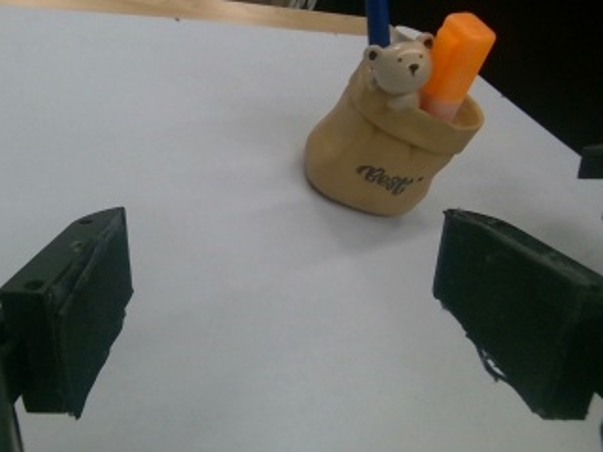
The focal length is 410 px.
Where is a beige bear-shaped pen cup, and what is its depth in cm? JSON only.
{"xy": [381, 145], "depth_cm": 23.0}
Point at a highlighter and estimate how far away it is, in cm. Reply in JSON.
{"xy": [464, 38], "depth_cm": 19.0}
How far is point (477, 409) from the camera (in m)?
0.198
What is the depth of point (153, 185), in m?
0.230
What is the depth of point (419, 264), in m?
0.255
